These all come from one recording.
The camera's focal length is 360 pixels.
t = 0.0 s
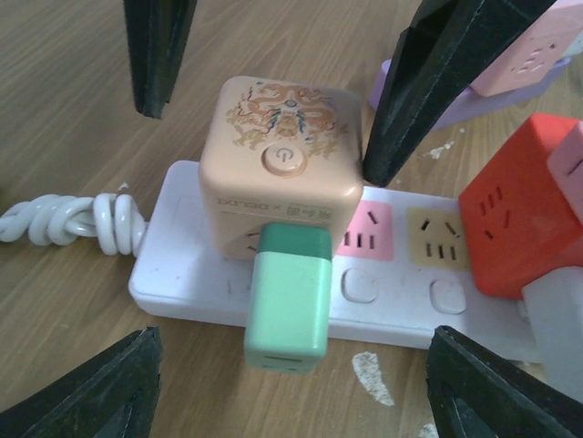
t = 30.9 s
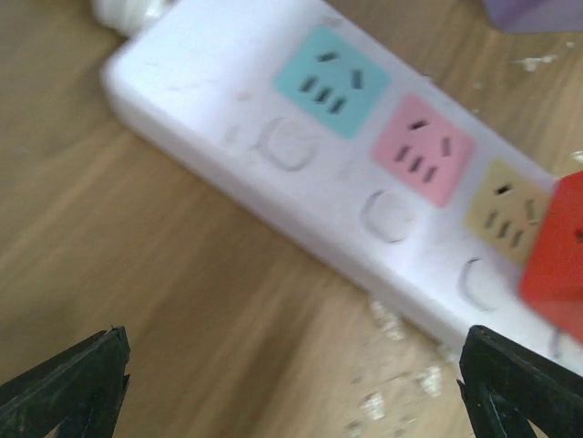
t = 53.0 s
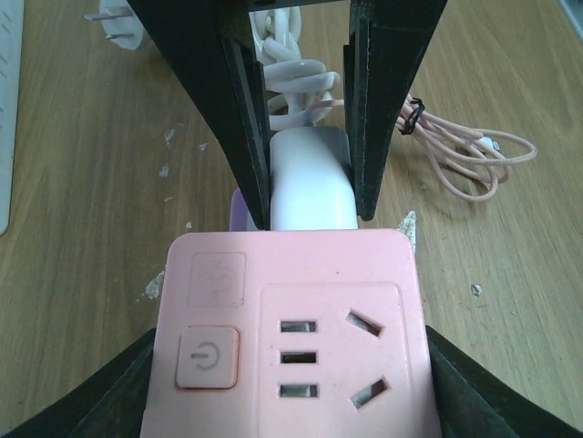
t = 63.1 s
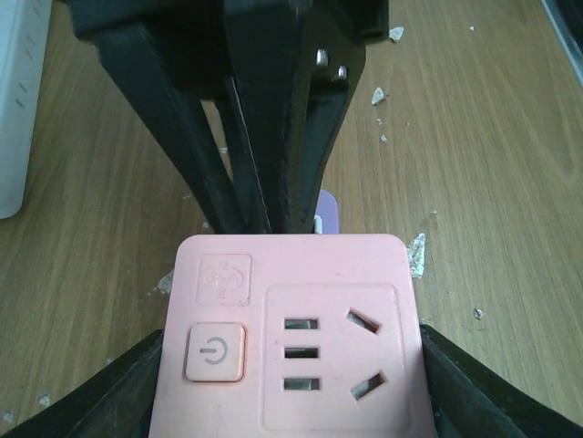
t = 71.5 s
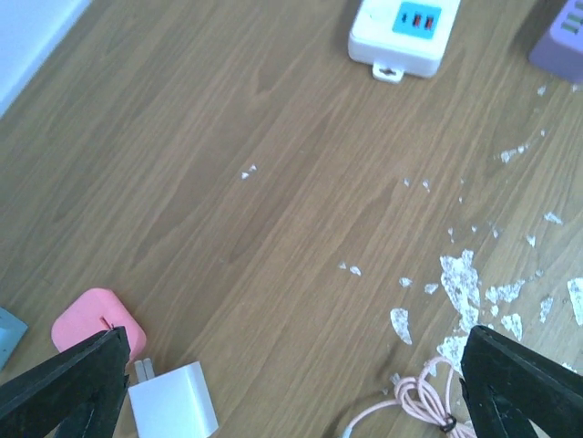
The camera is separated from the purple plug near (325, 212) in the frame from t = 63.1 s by 161 mm.
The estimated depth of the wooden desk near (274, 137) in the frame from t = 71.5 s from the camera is 318 mm.
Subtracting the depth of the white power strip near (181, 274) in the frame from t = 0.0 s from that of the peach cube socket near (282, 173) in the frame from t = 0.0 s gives -42 mm.
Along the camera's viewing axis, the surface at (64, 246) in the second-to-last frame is 185 mm out.
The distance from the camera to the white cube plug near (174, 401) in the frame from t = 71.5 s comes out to 249 mm.
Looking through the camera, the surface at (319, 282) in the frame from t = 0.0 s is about 117 mm away.
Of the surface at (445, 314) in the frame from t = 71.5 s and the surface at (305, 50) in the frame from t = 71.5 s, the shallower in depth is the surface at (445, 314) in the frame from t = 71.5 s.
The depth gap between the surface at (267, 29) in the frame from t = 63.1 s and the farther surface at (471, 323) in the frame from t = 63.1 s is 93 mm.
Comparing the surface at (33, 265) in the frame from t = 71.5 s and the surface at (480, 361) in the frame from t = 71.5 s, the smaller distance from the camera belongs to the surface at (480, 361) in the frame from t = 71.5 s.
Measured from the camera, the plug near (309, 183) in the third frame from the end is 109 mm away.
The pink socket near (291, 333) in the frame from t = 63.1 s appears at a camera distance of 81 mm.
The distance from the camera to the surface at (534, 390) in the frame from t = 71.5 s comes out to 68 mm.
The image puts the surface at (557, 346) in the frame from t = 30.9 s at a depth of 127 mm.
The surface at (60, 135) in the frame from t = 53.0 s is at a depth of 220 mm.
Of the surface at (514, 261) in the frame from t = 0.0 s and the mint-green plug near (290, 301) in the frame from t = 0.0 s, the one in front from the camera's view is the mint-green plug near (290, 301) in the frame from t = 0.0 s.
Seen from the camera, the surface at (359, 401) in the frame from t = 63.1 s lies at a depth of 74 mm.
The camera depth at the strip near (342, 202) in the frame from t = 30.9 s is 119 mm.
